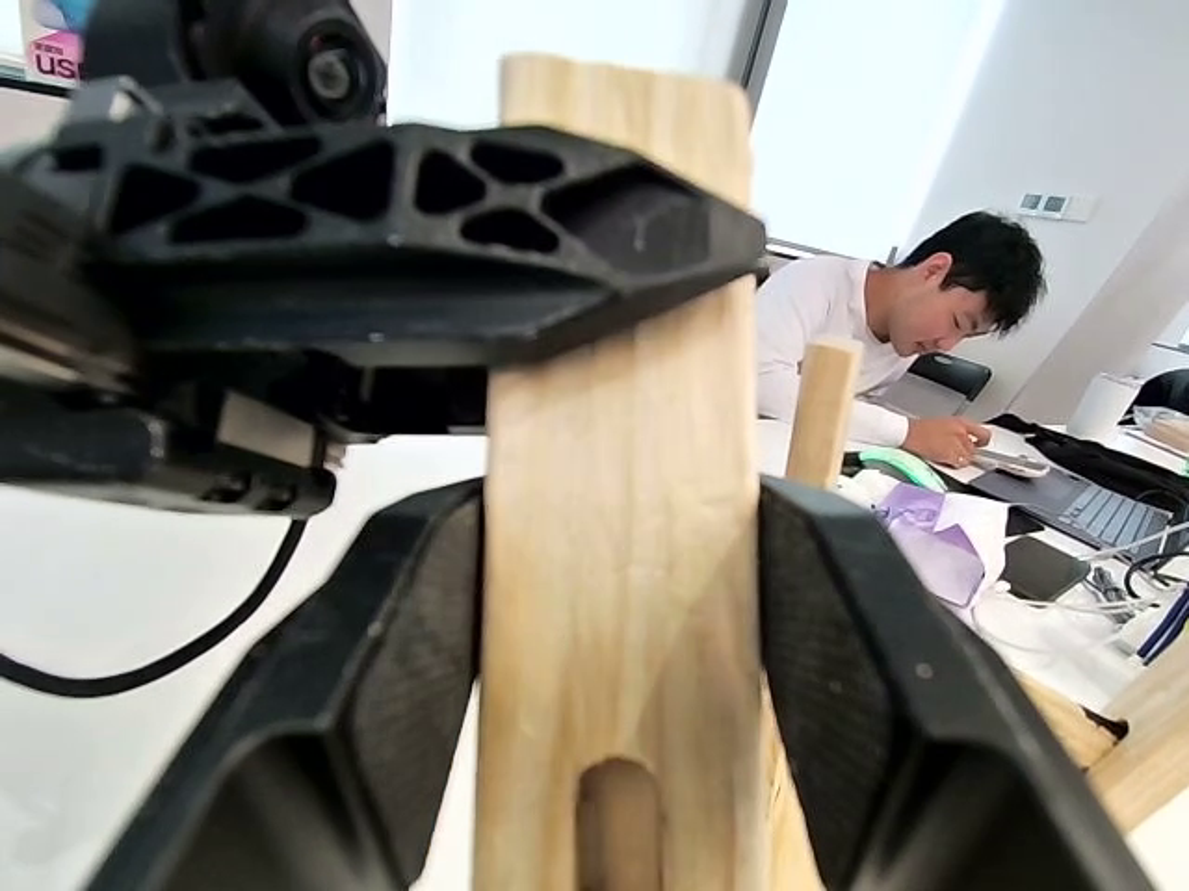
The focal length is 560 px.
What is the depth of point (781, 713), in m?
0.078
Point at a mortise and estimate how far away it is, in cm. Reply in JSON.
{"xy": [621, 826], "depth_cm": 8.2}
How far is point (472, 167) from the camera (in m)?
0.069
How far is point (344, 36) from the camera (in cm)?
11.6
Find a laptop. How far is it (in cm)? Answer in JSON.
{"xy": [1063, 500], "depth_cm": 91.3}
